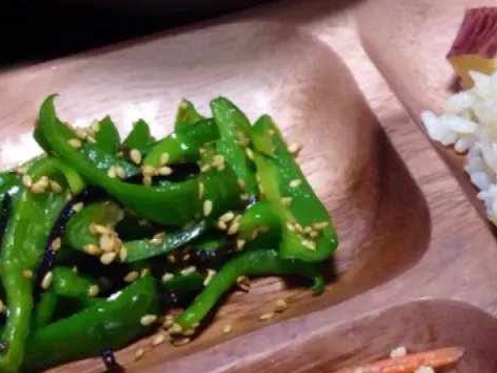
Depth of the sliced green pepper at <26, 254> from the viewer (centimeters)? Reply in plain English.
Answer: Maybe 29.3cm.
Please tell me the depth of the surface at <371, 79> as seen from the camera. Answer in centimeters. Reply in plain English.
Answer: Depth: 33.9cm.
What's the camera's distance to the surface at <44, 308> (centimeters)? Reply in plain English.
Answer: Roughly 29.2cm.
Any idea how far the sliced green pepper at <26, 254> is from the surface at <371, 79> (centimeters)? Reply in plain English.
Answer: Estimated: 9.1cm.
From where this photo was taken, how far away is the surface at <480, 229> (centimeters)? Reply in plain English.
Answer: Looks like 31.3cm.
